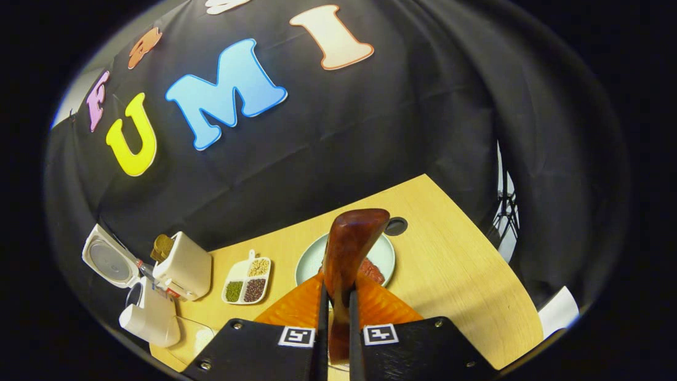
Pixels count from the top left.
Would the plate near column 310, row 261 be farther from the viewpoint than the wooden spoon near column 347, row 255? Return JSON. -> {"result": true}
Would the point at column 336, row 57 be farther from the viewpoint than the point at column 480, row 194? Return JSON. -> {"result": false}
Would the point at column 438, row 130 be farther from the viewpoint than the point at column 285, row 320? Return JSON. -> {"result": true}
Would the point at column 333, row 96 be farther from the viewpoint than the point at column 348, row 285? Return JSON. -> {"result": true}
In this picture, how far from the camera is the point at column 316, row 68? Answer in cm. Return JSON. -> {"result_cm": 43.4}
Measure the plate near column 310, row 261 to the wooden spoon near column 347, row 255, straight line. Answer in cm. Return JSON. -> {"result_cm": 33.0}
